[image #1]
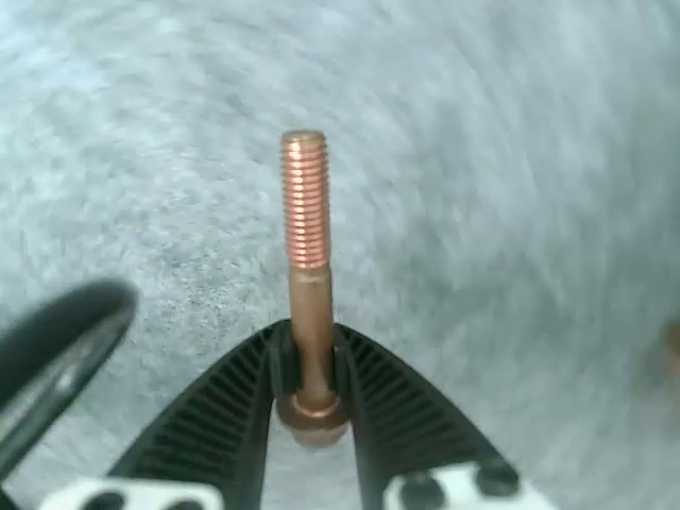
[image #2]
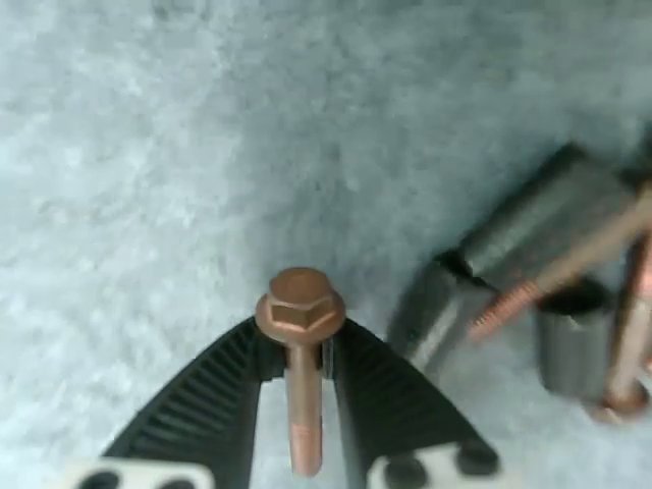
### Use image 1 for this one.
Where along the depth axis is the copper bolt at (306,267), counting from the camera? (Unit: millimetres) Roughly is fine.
It's about 96 millimetres away.

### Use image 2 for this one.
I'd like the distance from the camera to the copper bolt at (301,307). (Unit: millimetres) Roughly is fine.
108 millimetres from the camera.

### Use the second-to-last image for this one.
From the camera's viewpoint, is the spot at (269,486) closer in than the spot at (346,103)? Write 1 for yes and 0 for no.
0

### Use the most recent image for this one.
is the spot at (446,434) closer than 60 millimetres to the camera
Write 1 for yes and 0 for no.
0

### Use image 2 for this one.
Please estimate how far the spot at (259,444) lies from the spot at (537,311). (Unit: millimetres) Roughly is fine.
They're about 105 millimetres apart.

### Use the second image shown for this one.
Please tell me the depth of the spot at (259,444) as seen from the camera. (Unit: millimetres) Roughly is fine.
Depth: 165 millimetres.

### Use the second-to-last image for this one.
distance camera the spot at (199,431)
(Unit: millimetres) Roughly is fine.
Roughly 89 millimetres from the viewpoint.

